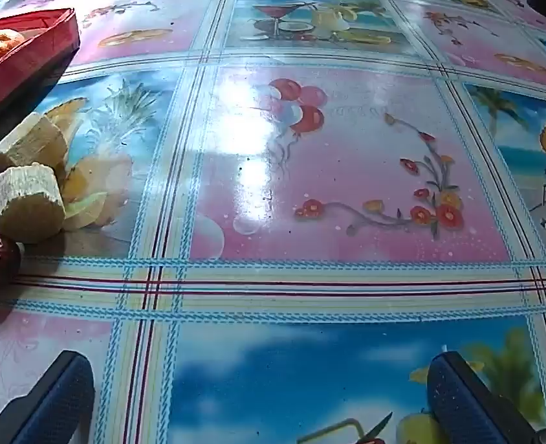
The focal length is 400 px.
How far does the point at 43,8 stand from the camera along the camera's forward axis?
1.034ft

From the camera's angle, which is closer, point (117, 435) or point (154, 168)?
point (117, 435)

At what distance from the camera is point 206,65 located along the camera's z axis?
0.216 m

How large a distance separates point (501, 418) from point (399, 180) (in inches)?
4.32

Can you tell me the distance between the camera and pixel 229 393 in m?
0.107

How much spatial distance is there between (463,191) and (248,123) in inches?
4.02

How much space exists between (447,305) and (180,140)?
13.0 centimetres

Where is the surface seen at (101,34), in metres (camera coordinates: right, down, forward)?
(-0.127, -0.142, 0.255)

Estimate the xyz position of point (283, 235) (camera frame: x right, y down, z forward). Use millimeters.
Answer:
(4, 5, 142)

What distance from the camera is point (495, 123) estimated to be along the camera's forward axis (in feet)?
0.641

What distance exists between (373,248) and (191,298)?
0.215 feet

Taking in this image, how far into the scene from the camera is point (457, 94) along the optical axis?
211 millimetres

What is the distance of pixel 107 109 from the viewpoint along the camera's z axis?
19.1 cm

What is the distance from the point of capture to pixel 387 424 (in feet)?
0.333

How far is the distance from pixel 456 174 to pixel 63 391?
0.564 ft

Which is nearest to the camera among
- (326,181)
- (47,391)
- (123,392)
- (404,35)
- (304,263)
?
(47,391)

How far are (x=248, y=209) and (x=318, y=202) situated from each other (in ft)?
0.088

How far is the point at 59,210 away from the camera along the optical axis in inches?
5.23

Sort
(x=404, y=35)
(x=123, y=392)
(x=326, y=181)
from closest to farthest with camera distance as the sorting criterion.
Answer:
(x=123, y=392)
(x=326, y=181)
(x=404, y=35)

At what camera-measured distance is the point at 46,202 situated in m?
0.128

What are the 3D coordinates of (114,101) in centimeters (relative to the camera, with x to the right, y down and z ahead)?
(-8.4, -6.5, 19.5)

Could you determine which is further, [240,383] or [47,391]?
[240,383]
